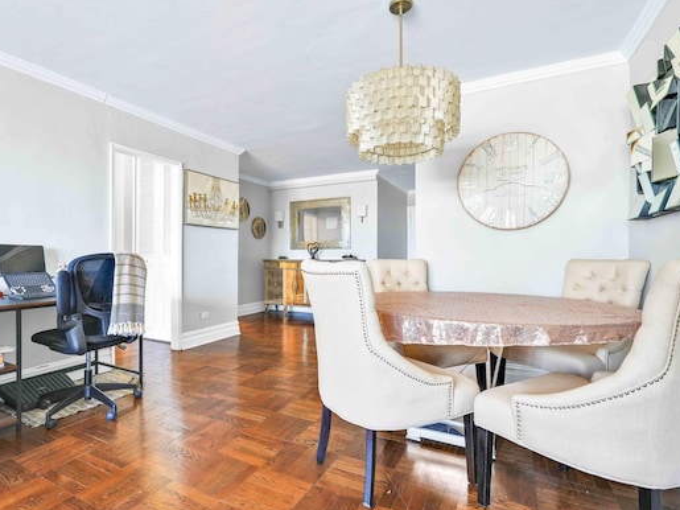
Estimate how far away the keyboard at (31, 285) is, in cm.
239.8
